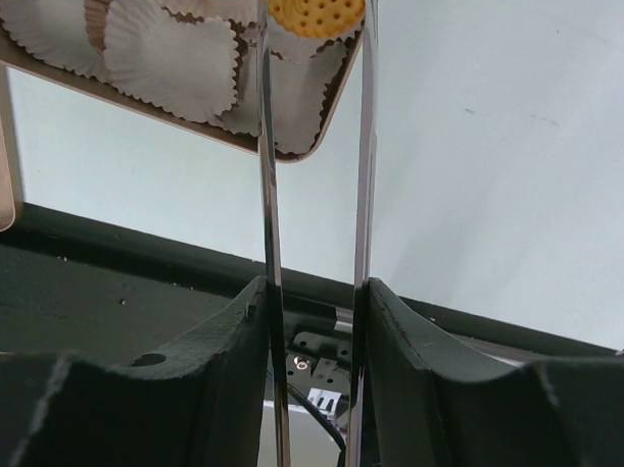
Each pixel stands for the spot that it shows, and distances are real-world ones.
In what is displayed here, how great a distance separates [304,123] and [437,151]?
0.107 metres

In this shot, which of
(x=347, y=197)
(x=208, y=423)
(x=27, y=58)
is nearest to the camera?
(x=208, y=423)

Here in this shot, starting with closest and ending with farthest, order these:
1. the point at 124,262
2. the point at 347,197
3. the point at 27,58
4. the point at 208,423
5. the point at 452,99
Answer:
the point at 208,423 < the point at 27,58 < the point at 452,99 < the point at 347,197 < the point at 124,262

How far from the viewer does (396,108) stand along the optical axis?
10.66 inches

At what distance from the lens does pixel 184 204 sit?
0.305 meters

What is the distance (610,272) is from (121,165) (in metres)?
0.414

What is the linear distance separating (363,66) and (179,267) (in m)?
0.213

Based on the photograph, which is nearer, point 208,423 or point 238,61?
point 208,423

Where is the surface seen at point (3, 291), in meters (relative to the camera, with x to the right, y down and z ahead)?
(-0.259, 0.049, 0.338)

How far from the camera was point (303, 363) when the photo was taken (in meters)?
0.386

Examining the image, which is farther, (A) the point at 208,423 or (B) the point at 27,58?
(B) the point at 27,58

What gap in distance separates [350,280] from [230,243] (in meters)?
0.107

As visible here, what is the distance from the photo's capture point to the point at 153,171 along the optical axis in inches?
11.48

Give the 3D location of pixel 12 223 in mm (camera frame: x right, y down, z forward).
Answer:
(-224, -7, 302)

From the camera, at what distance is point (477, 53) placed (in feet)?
0.831

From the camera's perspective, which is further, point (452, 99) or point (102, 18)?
point (452, 99)

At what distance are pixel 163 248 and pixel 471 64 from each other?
264 millimetres

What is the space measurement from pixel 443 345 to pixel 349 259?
252 millimetres

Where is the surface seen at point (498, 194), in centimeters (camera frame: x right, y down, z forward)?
(14.4, -3.0, 30.3)

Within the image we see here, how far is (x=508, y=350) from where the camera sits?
0.389 m

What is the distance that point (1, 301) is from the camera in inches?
13.53

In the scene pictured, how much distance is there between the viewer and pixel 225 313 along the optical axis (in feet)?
0.340

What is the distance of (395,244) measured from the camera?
325 mm
